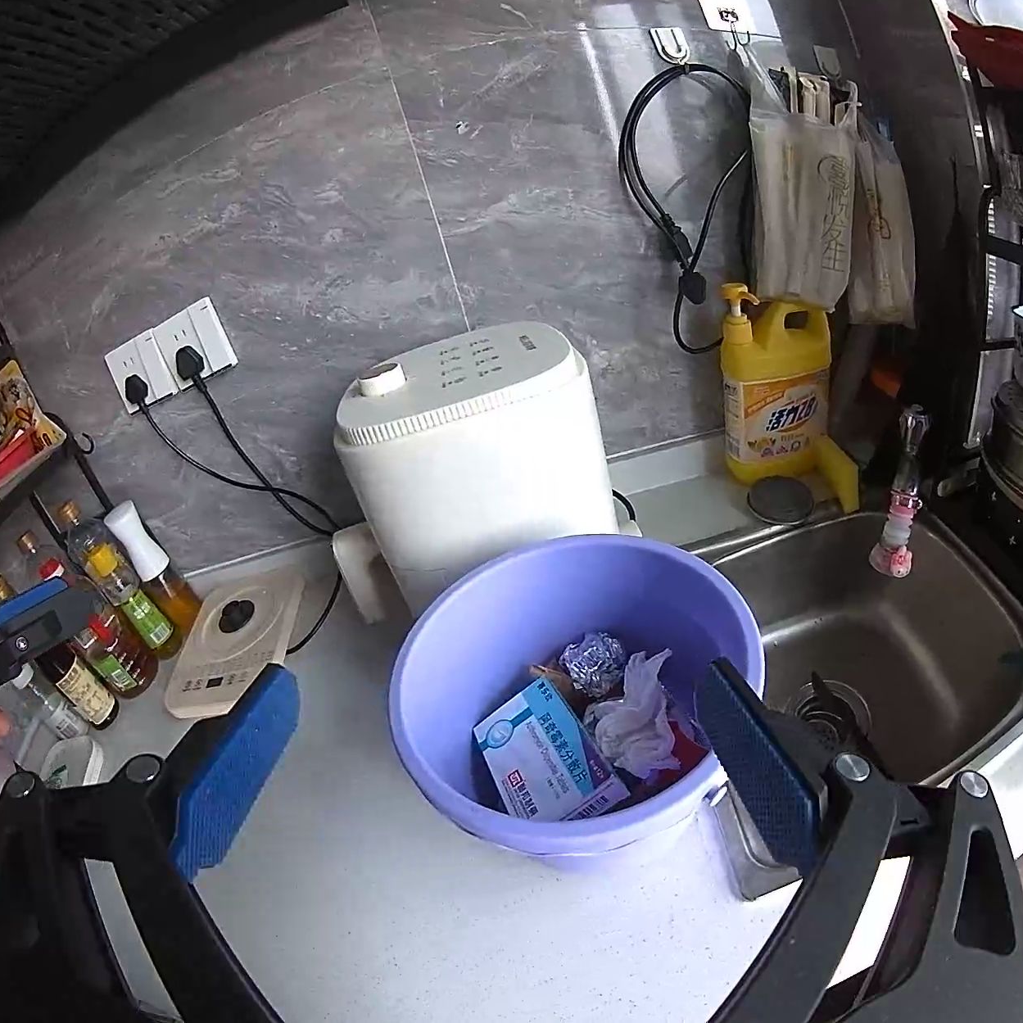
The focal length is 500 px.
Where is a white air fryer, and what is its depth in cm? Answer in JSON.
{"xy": [469, 448], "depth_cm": 32.8}
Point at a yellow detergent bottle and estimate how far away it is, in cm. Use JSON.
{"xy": [774, 366], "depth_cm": 46.7}
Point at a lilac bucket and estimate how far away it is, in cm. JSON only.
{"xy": [510, 614], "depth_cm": 33.4}
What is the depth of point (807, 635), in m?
0.54
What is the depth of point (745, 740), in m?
0.08
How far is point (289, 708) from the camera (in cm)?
10.1
